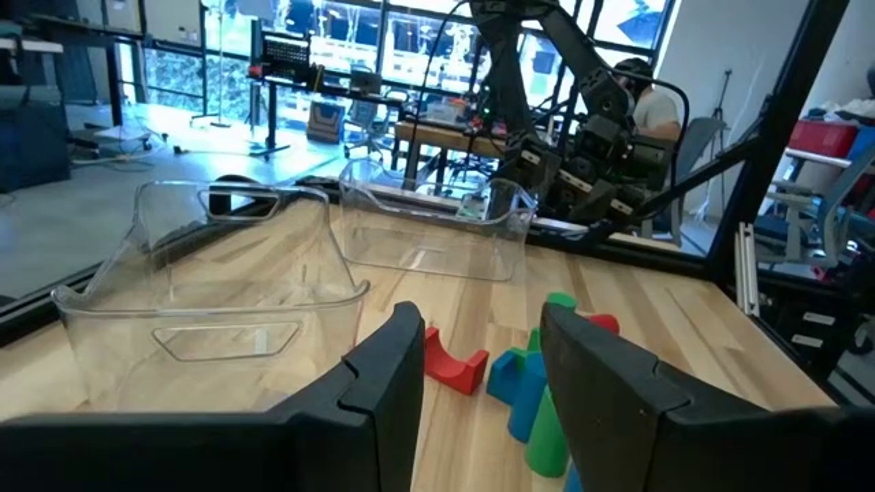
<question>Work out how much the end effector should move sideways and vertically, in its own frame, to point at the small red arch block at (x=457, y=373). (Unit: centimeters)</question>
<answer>The gripper should go 0.2 cm to the right and 16.8 cm down.</answer>
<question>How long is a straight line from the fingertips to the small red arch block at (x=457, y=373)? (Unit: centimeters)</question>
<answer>27.4 cm away.</answer>
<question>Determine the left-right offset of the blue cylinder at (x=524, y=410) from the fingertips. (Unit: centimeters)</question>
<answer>Just about 5.0 cm to the right.</answer>
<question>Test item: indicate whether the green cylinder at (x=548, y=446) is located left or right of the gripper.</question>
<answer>Looks like right.</answer>
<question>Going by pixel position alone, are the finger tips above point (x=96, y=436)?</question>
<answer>Yes.</answer>
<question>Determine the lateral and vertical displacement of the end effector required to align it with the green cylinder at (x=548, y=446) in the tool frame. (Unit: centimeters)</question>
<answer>Aligning the claw with the green cylinder at (x=548, y=446) in the gripper's frame takes 6.0 cm to the right and 16.7 cm down.</answer>
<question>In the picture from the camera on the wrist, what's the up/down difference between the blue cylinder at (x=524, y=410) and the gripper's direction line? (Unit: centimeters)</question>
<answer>Jog 16.7 cm down.</answer>
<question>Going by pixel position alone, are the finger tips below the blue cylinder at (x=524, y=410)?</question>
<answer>No.</answer>
